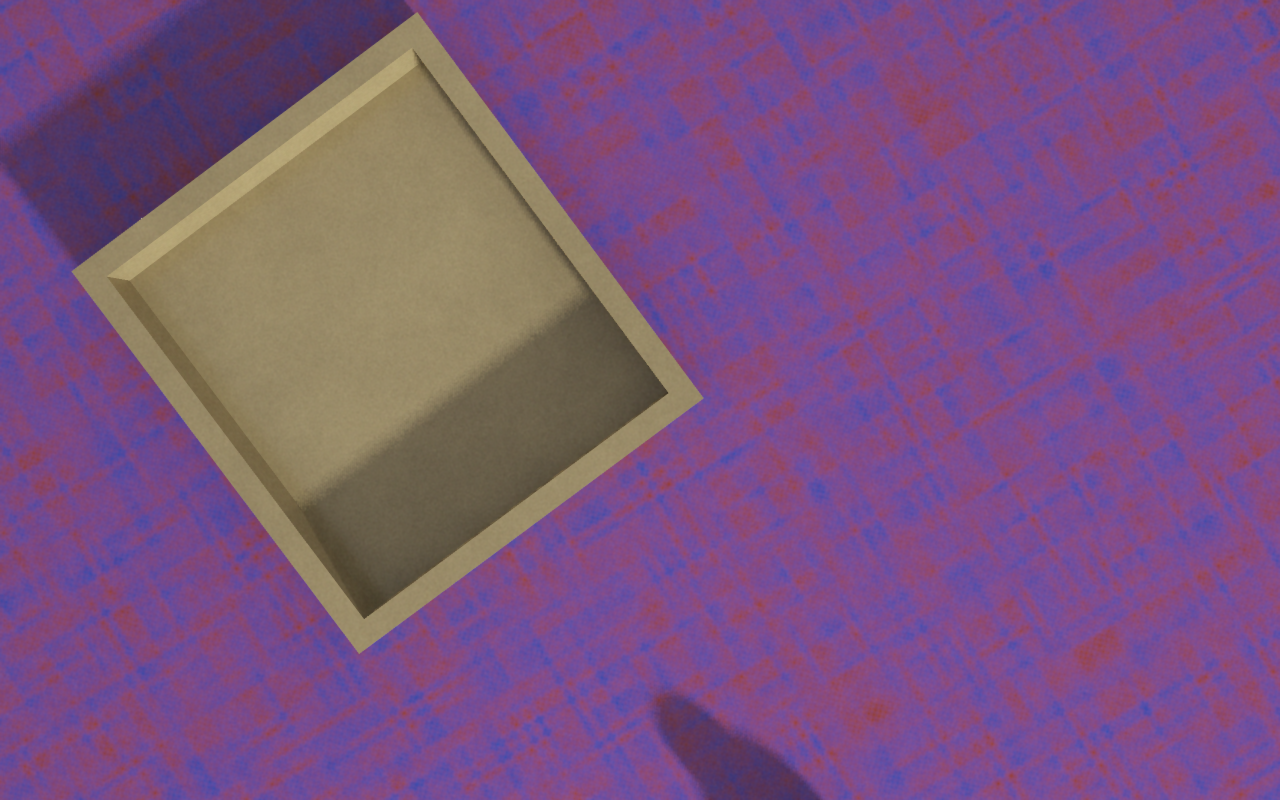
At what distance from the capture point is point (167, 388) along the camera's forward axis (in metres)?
0.307

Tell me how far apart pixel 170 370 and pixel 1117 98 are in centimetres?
23.9

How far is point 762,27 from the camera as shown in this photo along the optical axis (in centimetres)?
32.2

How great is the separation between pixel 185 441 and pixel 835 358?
0.535ft

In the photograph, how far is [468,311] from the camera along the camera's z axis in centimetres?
32.1

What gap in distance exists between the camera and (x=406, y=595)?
309 mm

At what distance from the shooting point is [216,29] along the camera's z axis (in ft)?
1.057

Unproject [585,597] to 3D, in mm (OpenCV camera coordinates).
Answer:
(-14, 49, 326)

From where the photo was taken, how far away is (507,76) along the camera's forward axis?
32.2 cm

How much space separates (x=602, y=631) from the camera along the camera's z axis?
32.6 centimetres

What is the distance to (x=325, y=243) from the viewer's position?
1.051 feet

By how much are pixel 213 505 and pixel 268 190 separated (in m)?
0.079

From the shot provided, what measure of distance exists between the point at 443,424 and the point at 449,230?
4.8 cm

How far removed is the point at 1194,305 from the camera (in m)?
0.324

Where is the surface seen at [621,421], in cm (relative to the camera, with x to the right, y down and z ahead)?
(-0.5, 0.5, 32.2)

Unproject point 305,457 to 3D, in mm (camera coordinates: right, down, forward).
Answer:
(-83, 14, 322)

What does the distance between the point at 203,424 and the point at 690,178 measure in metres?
0.131

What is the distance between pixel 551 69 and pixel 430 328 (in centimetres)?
7.1
